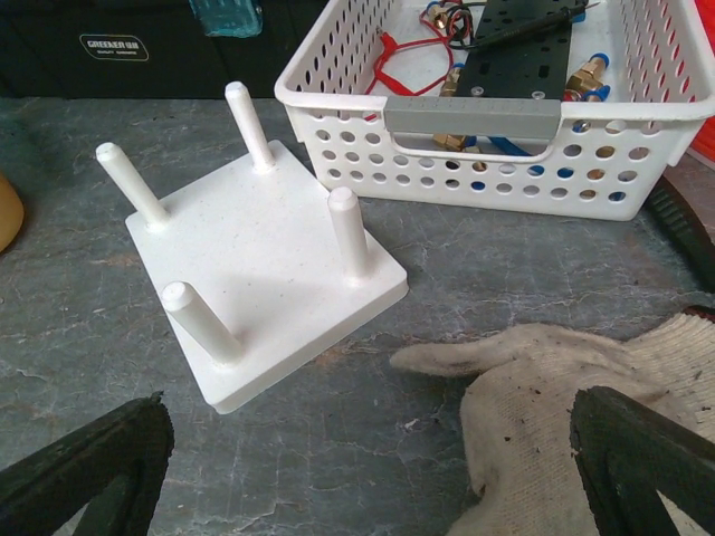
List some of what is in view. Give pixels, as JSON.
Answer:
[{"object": "dirty white glove", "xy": [580, 381]}]

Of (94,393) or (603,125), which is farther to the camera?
(94,393)

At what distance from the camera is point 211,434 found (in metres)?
0.21

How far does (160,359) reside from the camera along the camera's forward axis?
9.39 inches

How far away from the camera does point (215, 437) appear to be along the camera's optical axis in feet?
0.68

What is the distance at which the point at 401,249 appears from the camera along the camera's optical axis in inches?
10.20

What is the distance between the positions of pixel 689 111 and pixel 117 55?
1.308 feet

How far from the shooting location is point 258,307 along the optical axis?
232mm

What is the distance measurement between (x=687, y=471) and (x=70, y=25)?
0.45 metres

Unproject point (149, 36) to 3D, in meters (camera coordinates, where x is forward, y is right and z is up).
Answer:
(0.335, -0.160, 0.179)

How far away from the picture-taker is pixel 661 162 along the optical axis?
20.6 centimetres

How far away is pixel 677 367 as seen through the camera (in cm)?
18.8

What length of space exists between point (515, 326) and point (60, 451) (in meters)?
0.19

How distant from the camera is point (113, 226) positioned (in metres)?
0.31

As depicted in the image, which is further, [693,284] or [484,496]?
[693,284]

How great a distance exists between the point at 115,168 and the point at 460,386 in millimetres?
217

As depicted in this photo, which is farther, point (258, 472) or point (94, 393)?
point (94, 393)

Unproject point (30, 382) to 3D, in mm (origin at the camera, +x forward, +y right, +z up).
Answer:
(241, -182, -66)
